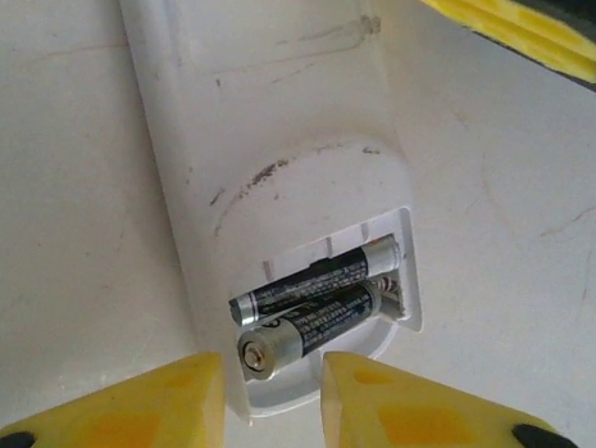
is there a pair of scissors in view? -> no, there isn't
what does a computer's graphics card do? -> it handles the work of drawing images and video for the screen.
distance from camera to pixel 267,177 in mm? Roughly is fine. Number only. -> 97
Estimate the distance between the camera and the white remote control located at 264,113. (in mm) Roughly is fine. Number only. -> 97
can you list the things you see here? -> a white plastic device, two batteries, yellow gripper fingers, a pale surface
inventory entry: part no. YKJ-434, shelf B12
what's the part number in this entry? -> YKJ-434
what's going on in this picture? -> yellow gripper fingers are over a scuffed white plastic device lying on a pale surface, with its back compartment open and its contents showing.
